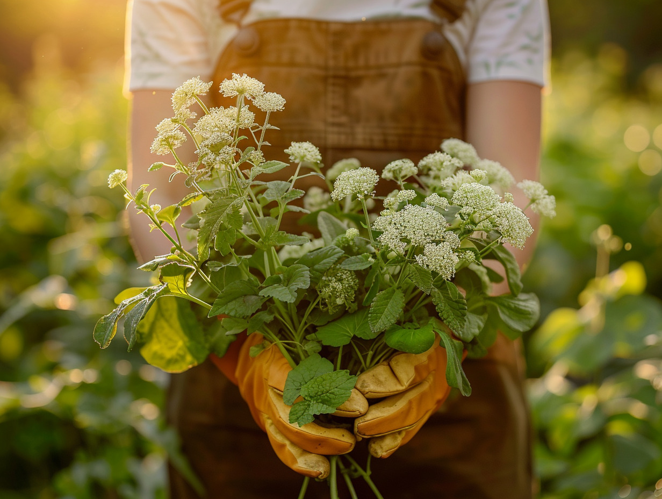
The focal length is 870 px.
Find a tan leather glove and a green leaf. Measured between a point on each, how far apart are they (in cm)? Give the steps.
Tan leather glove: pixel (276, 412), depth ≈ 81.6 cm
Green leaf: pixel (172, 336), depth ≈ 88.2 cm
Gap in the image plane ≈ 12.7 cm
Depth gap = 88.2 - 81.6 = 6.6 cm
Total distance = √(gap in the image plane² + depth gap²) = √(12.7² + 6.6²) = 14.3 cm
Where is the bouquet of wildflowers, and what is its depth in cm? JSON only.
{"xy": [329, 266], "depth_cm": 76.0}
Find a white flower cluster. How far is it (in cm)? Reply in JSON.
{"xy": [410, 227], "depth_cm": 70.6}
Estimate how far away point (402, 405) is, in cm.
80.2
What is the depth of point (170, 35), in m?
1.027
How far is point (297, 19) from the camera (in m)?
1.054
